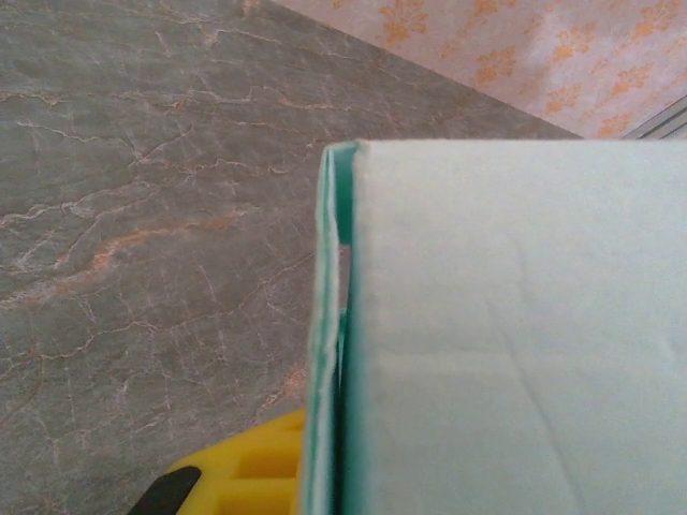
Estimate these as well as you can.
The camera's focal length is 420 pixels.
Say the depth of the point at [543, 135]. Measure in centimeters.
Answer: 57.7 cm
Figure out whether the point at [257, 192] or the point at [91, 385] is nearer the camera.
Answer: the point at [91, 385]
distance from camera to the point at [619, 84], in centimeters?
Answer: 57.1 cm
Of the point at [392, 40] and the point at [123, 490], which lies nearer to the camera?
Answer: the point at [123, 490]
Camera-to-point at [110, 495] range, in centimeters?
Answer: 16.2 cm
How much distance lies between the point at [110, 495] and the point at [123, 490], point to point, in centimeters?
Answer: 0.5 cm
